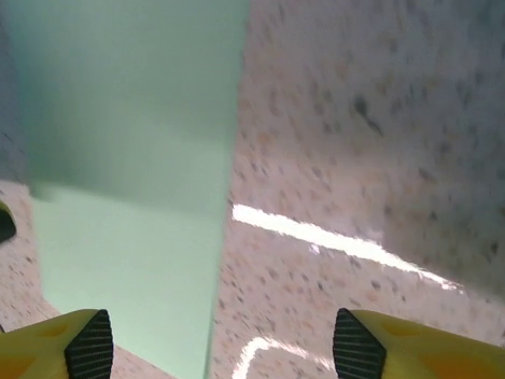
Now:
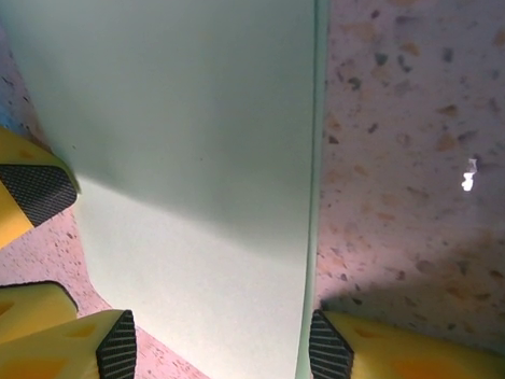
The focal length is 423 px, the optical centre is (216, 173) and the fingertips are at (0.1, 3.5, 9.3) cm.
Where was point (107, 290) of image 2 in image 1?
[59, 304]
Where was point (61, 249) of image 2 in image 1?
[16, 271]
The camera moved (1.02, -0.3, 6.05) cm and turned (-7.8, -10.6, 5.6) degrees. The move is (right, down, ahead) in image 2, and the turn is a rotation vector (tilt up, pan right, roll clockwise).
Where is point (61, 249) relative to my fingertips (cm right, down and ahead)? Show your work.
Match in image 1: (16, 271)
Lens distortion: small
Without the rotation = (16, 271) rotated by (7.8, 10.6, -5.6) degrees = (115, 221)
Shift in x = 115 - 61 = 54 px
Pixels from centre = 115 - 216 = -101 px
Depth = (focal length · move right - pixels from centre · move ahead) / shift = (423 · 1.02 - (-101) · 6.05) / 54 = (431.46 - (-611.05)) / 54 = 1042.51 / 54 = 19.3 cm
Right of the camera = (x - centre x) · depth / focal length = (61 - 216) · 19.3 / 423 = -7.1 cm
Down from the camera = (y - centre y) · depth / focal length = (249 - 173) · 19.3 / 423 = 3.5 cm
From the fingertips = (right, down, depth) - fingertips = (-7.1, 3.5, 19.3) - (0.1, 3.5, 9.3) = (-7.2, 0.0, 10.0) cm
Between the fingers? no
